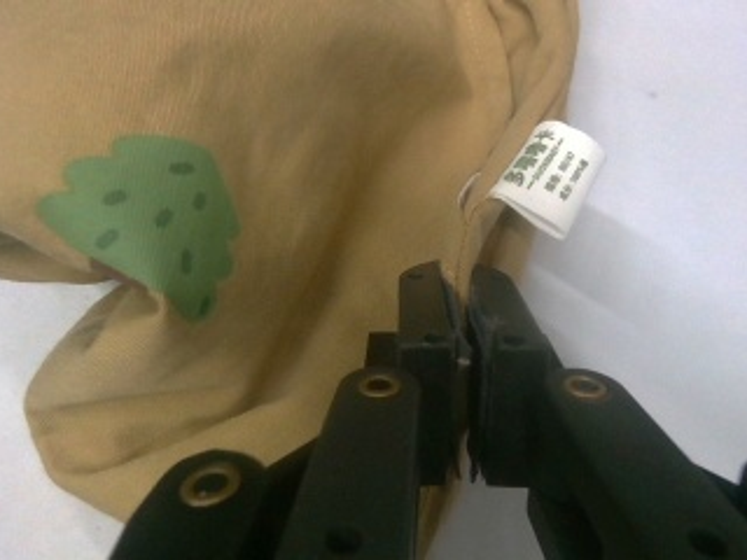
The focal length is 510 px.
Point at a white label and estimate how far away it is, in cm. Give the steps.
Location: (545, 185)
Edges: (526, 216), (582, 133)
Apparent span = √((582 - 526)² + (216 - 133)²) = 100 px
Physical span ≈ 1.8 cm
Depth = focal length × physical span / apparent span = 510 × 1.8 / 100 = 9.2 cm
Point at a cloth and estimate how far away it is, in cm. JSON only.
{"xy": [213, 152], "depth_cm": 8.1}
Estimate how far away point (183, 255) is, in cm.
7.6
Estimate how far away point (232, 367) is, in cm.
8.6
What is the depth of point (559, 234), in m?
0.090
